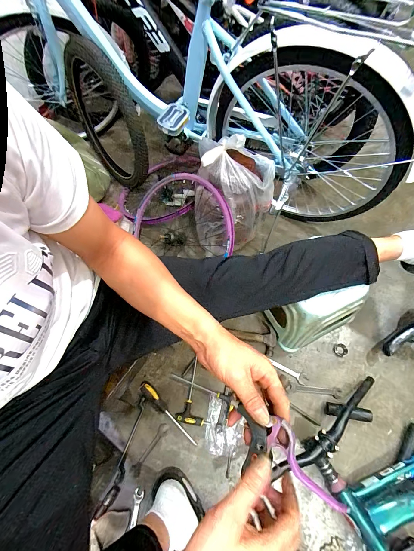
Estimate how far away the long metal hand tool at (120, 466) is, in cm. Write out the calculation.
Edges: (145, 398), (96, 520)
True size across the line of sight ≈ 36.6 cm
Size in pixels = sqrt((145 - 96)^2 + (520 - 398)^2) = 131 px
Focal length ≈ 250 px
Distance = focal length * true size / size in pixels = 250 * 36.6 / 131 = 69.8 cm
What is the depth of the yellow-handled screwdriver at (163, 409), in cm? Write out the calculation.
Edges: (141, 383), (196, 445)
True size across the line of sight ≈ 24.2 cm
Size in pixels = sqrt((196 - 141)^2 + (445 - 383)^2) = 83 px
Distance = focal length * true size / size in pixels = 250 * 24.2 / 83 = 72.9 cm
